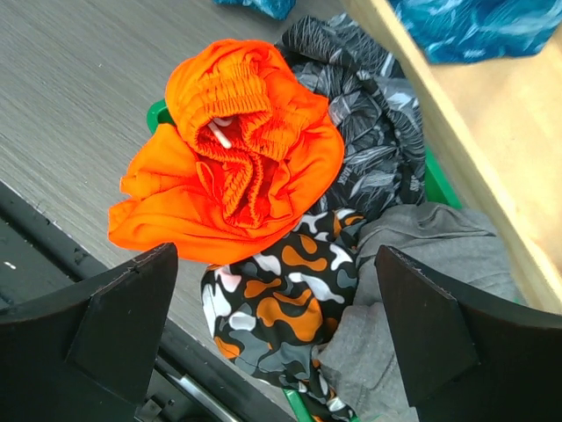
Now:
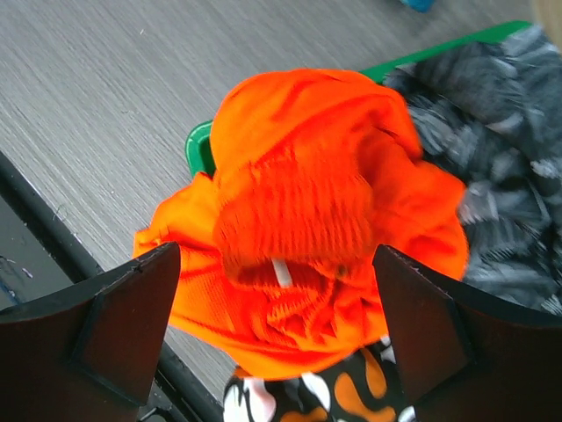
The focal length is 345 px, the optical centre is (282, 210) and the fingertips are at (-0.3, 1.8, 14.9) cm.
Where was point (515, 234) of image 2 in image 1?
[365, 122]
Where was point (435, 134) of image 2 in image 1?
[309, 84]
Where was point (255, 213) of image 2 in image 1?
[202, 100]
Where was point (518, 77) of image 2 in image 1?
[338, 36]
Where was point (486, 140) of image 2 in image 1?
[334, 73]
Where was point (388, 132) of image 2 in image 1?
[272, 67]
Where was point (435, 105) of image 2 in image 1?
[305, 67]
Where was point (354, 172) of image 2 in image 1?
[255, 75]
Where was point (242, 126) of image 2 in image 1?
[185, 73]
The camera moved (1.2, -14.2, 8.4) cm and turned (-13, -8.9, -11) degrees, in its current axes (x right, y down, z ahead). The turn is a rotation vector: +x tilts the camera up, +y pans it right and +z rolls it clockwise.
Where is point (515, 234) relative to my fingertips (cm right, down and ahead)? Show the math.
Same point in image 1: (365, 122)
Lens distortion: small
Without the rotation = (365, 122) rotated by (13, 8.9, 11) degrees = (461, 51)
Parallax in y = 51 - 234 = -183 px
Pixels from centre = 51 - 210 = -159 px
Depth = (focal length × move down - pixels from centre × move ahead) / parallax = (345 × (-14.2) - (-159) × 8.4) / (-183) = (-4899 - (-1335.6)) / (-183) = -3563.4 / (-183) = 19.5 cm
Right of the camera = (x - centre x) × depth / focal length = (515 - 282) × 19.5 / 345 = 13.2 cm
Down from the camera = (y - centre y) × depth / focal length = (234 - 210) × 19.5 / 345 = 1.4 cm
Offset = (right, down, depth) - fingertips = (13.2, 1.4, 19.5) - (-0.3, 1.8, 14.9) = (13.5, -0.4, 4.6) cm
Is that point where the fingertips would close? no
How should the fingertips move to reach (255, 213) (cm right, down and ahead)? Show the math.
Same point in image 1: (202, 100)
Lens distortion: small
Without the rotation = (202, 100) rotated by (13, 8.9, 11) degrees = (283, -1)
Parallax in y = -1 - 213 = -214 px
Pixels from centre = -1 - 210 = -211 px
Depth = (focal length × move down - pixels from centre × move ahead) / parallax = (345 × (-14.2) - (-211) × 8.4) / (-214) = (-4899 - (-1772.4)) / (-214) = -3126.6 / (-214) = 14.6 cm
Right of the camera = (x - centre x) × depth / focal length = (255 - 282) × 14.6 / 345 = -1.1 cm
Down from the camera = (y - centre y) × depth / focal length = (213 - 210) × 14.6 / 345 = 0.1 cm
Offset = (right, down, depth) - fingertips = (-1.1, 0.1, 14.6) - (-0.3, 1.8, 14.9) = (-0.8, -1.7, -0.3) cm
Is that point where the fingertips would close? maybe
